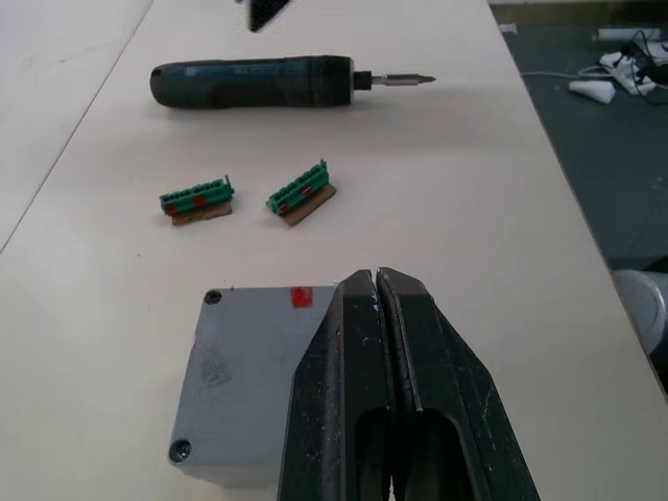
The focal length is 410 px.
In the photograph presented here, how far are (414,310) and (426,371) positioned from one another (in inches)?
0.48

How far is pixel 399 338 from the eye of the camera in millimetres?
67

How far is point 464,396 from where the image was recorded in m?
0.060

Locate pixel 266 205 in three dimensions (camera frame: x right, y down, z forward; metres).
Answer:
(-0.043, -0.028, 0.259)

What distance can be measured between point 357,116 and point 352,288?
25.8 centimetres

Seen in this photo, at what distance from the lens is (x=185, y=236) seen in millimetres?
251

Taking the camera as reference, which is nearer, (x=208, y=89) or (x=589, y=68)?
(x=208, y=89)

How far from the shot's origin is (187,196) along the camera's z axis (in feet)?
0.827

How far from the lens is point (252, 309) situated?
160 millimetres

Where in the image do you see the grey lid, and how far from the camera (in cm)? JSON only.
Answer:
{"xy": [245, 360], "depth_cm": 14.8}

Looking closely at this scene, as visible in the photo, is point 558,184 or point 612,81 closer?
point 558,184

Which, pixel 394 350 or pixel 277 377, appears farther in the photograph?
pixel 277 377

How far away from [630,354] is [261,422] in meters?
0.170

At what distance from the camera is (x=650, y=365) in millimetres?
184

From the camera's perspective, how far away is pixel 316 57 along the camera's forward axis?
298 millimetres

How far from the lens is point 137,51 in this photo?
1.281 ft

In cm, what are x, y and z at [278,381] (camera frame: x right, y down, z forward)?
(-1.9, 4.6, 14.2)

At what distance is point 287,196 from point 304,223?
2.0 cm
